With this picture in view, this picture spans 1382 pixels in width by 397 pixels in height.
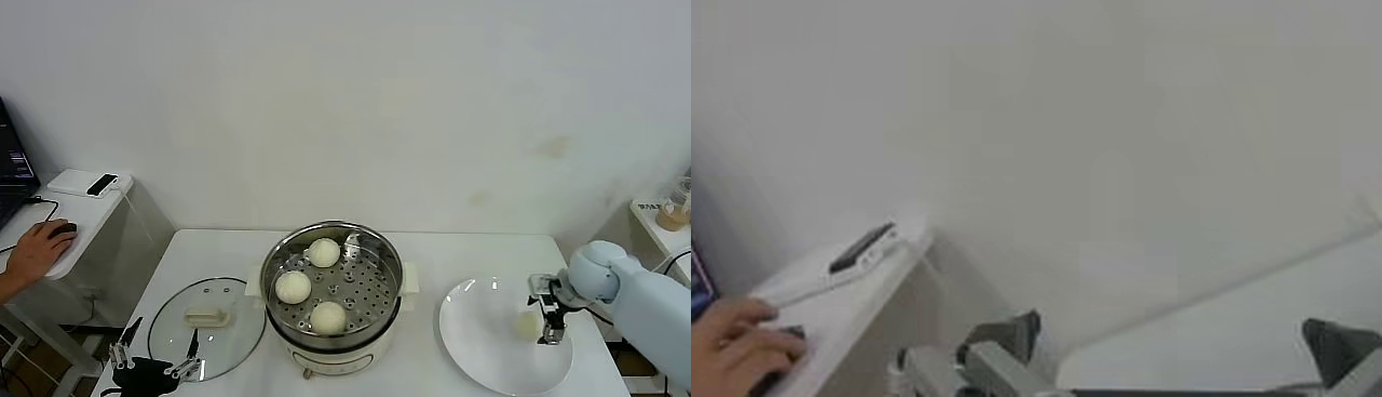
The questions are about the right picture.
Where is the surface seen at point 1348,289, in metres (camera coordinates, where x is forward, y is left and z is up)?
(0.602, -0.294, -0.087)

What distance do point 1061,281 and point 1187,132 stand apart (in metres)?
0.221

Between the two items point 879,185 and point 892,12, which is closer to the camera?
point 892,12

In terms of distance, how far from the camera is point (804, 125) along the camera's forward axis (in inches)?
29.94

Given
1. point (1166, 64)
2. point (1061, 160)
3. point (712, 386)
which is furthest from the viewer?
point (1061, 160)

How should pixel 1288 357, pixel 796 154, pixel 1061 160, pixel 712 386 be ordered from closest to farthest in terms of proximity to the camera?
pixel 712 386 < pixel 1288 357 < pixel 1061 160 < pixel 796 154

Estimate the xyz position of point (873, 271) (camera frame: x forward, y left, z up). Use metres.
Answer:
(0.680, 0.151, -0.068)

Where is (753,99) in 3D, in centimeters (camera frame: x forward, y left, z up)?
(76.2, 29.5, 10.6)

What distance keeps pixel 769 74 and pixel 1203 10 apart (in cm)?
45.4

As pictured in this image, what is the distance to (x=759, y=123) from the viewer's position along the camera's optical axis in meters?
0.771

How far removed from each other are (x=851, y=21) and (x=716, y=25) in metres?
0.144

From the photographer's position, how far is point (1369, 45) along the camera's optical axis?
59.9 cm

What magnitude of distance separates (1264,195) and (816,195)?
1.598ft

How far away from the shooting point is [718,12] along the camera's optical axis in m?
0.735

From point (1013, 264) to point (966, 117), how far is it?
172mm

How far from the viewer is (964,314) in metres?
0.805

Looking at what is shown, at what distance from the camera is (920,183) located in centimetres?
75.6

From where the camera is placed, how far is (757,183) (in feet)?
2.617

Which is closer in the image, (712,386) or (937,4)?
(712,386)

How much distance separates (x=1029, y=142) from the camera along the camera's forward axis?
0.712 m

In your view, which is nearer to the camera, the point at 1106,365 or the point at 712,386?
the point at 712,386

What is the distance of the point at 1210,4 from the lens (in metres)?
0.619

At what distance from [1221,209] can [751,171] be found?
514 millimetres
